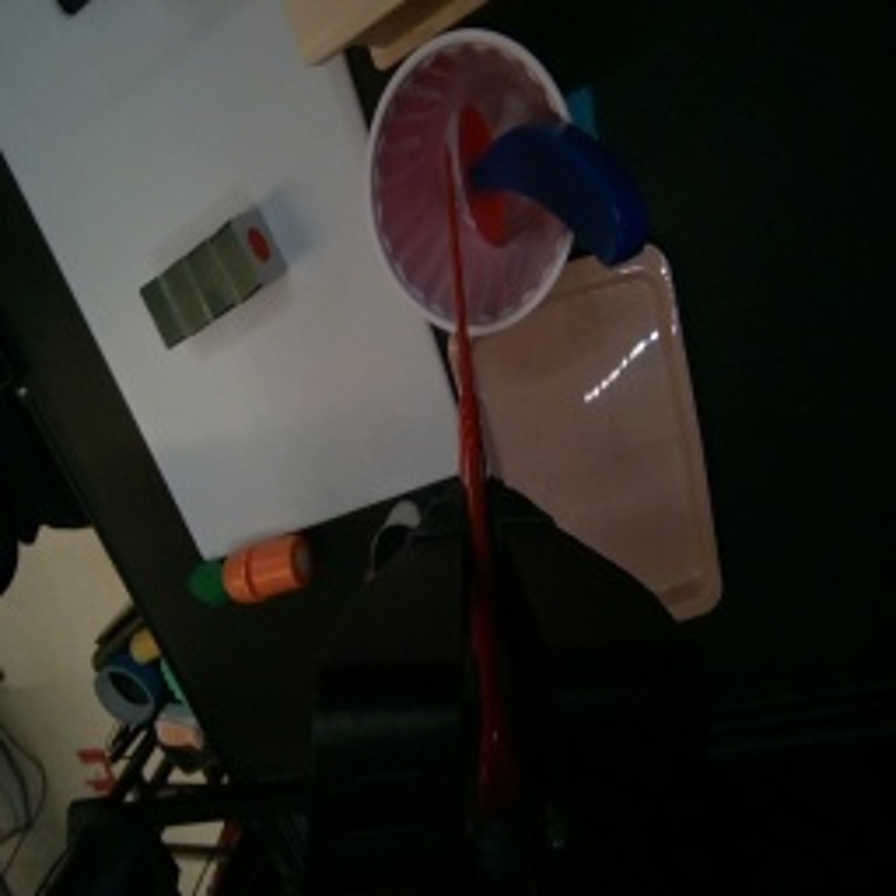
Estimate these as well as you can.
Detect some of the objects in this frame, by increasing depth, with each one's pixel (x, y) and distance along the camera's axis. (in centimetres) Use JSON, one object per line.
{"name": "blue plastic object", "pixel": [572, 173], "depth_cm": 21.6}
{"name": "pink plastic cup", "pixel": [421, 103], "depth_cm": 27.4}
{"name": "blue plastic object", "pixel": [579, 103], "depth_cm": 32.7}
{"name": "beige plastic tray", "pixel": [586, 400], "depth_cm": 38.7}
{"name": "white board", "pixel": [131, 127], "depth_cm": 39.1}
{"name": "blue tape roll", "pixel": [131, 691], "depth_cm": 88.6}

